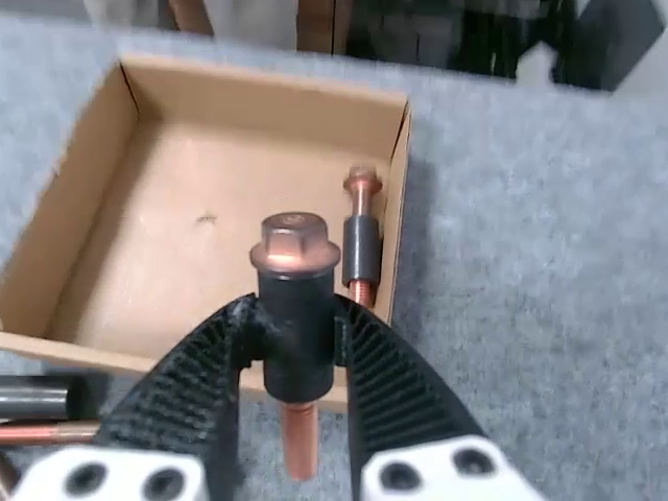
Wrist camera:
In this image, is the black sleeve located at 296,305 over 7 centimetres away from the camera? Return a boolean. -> True
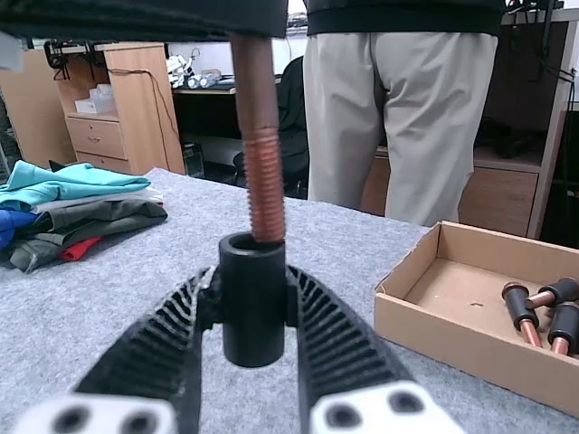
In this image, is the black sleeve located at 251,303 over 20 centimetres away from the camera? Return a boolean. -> False
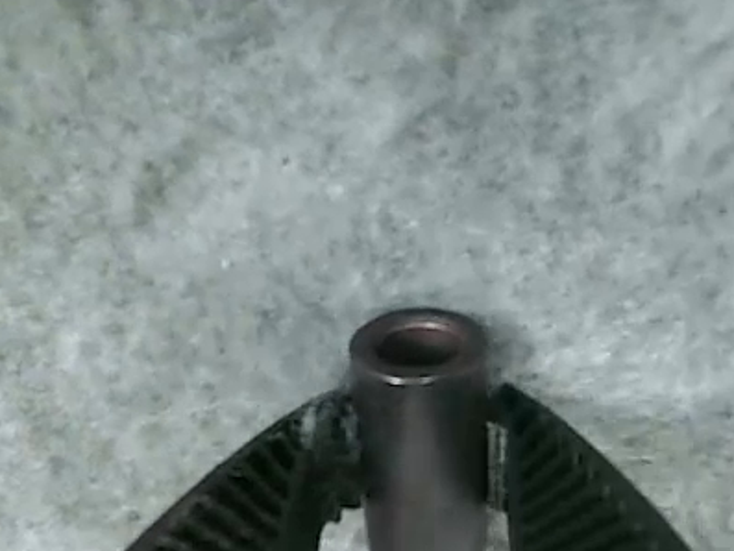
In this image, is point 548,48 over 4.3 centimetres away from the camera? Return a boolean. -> True
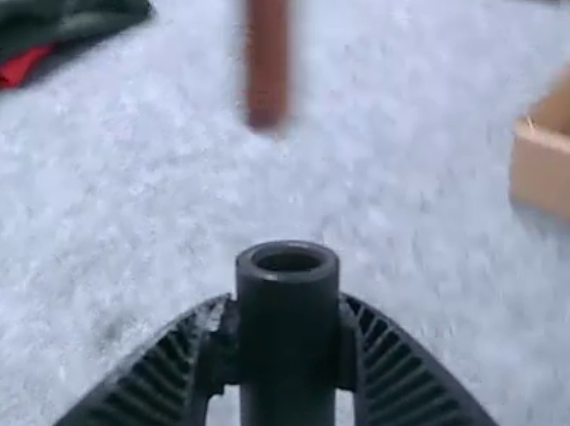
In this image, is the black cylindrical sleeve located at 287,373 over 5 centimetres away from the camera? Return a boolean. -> True
